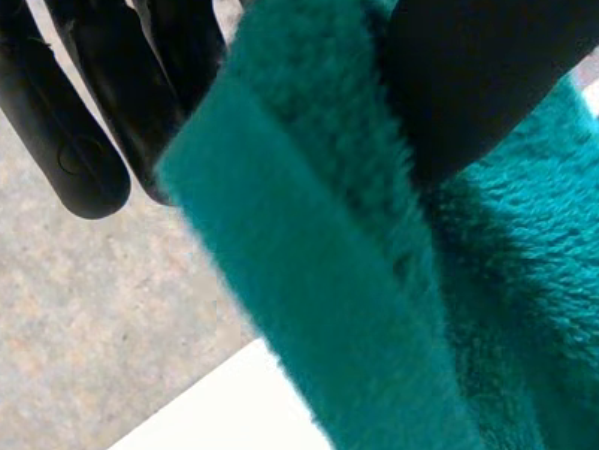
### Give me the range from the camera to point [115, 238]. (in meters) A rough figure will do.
Around 0.67 meters.

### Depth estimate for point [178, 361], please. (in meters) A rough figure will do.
0.73 meters, roughly.

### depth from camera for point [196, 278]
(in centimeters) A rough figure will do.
Around 72 centimeters.

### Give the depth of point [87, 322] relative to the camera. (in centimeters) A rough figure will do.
About 67 centimeters.

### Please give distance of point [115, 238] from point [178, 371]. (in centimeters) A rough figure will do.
19 centimeters

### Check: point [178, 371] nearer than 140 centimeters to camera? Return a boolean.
true

